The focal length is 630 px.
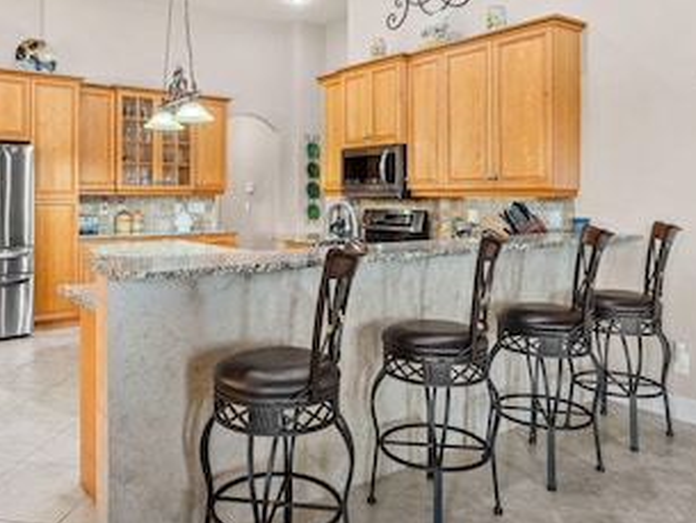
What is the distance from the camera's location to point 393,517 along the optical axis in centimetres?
257

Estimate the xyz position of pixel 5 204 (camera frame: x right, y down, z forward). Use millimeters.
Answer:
(-2892, -485, 4999)

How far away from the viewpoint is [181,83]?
409 cm

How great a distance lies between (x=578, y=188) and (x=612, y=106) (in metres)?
0.54

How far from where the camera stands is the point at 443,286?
10.0 ft

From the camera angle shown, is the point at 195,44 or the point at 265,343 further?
the point at 195,44

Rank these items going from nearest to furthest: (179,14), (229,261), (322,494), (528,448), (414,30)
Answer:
1. (229,261)
2. (322,494)
3. (528,448)
4. (414,30)
5. (179,14)

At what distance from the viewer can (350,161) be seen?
5366 millimetres

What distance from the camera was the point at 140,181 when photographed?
6.33m

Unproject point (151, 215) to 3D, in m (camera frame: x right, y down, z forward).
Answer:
(-2.16, -0.51, 6.64)

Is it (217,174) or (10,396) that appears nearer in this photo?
(10,396)

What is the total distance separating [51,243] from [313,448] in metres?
3.98

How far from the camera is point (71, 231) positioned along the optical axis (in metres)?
5.65

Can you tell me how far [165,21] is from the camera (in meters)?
6.43

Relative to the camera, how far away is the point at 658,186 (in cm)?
371

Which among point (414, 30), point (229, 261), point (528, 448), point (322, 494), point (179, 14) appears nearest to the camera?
point (229, 261)

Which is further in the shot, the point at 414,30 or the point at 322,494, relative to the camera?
the point at 414,30

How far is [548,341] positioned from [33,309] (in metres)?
4.39

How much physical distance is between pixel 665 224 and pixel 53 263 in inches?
191

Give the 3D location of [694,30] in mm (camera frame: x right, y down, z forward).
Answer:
(1863, -1267, 3472)

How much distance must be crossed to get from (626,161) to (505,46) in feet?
3.39

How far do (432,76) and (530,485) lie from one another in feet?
9.42

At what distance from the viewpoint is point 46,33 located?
5685 millimetres
